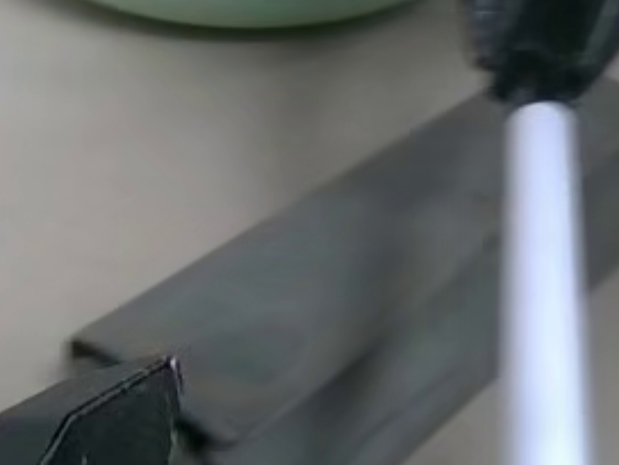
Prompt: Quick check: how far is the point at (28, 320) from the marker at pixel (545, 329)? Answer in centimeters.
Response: 11.9 centimeters

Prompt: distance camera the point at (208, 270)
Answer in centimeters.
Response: 16.6 centimeters

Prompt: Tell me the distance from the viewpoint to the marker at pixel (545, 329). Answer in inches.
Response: 4.5 inches

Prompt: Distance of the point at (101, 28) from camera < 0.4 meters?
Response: yes

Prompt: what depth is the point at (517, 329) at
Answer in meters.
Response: 0.116 meters

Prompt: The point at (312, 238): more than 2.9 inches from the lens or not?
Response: yes

